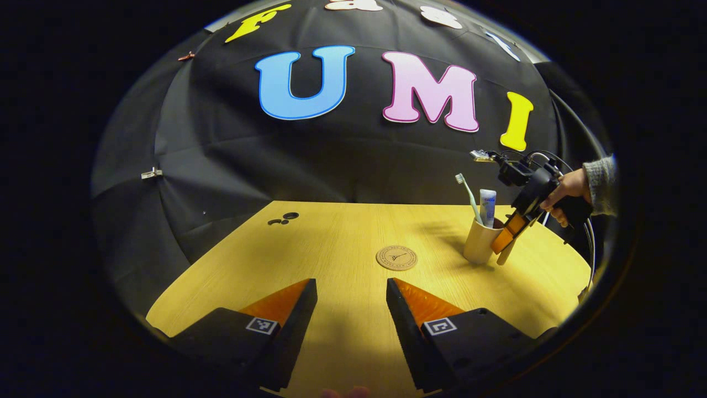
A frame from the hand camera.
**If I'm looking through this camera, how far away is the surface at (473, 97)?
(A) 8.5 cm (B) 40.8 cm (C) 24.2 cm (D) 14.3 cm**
(B) 40.8 cm

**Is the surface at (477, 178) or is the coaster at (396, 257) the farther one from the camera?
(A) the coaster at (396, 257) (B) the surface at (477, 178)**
(B) the surface at (477, 178)

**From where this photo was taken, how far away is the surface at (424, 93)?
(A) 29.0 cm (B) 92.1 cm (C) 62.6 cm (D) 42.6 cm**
(D) 42.6 cm

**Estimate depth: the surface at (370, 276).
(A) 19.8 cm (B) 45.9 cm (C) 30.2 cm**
(C) 30.2 cm

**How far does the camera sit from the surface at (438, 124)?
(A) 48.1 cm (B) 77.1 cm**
(A) 48.1 cm

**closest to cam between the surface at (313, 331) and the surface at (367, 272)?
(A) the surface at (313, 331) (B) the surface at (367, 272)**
(A) the surface at (313, 331)

